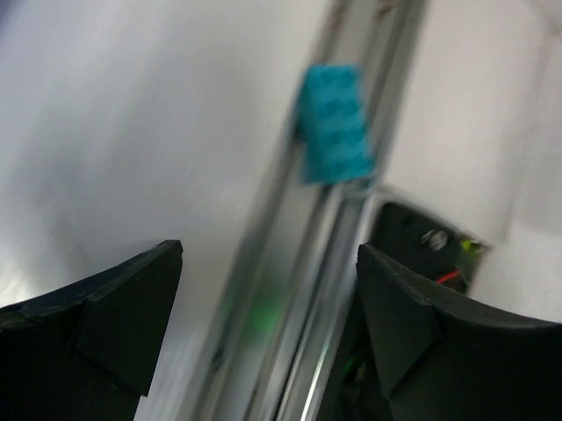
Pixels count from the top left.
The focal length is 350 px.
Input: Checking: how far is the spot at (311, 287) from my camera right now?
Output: 20.6 cm
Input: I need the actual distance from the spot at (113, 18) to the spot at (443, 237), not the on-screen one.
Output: 21.3 cm
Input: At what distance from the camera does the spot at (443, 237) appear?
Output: 22.1 cm
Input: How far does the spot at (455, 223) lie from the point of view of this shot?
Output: 22.5 cm
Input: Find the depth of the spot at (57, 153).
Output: 13.0 cm
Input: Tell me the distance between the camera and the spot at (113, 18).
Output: 13.6 cm
